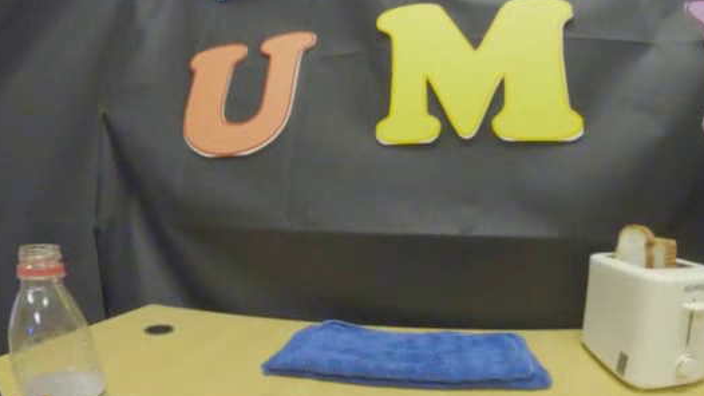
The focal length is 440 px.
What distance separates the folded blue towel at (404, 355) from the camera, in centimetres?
53.4 cm
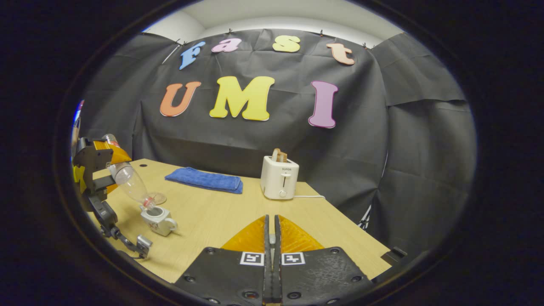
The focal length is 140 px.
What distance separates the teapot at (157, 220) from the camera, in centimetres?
18.5 cm
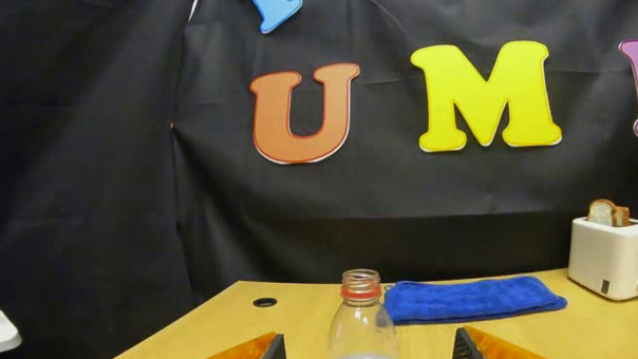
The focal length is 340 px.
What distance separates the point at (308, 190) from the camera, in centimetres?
77.8 cm
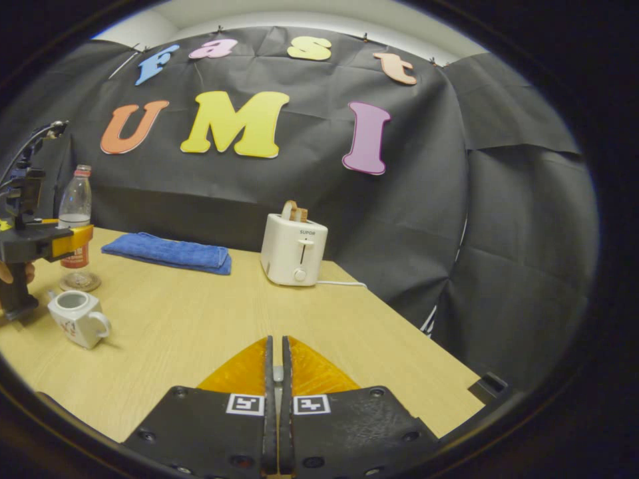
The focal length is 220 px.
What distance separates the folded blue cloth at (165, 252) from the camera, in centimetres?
46.2 cm
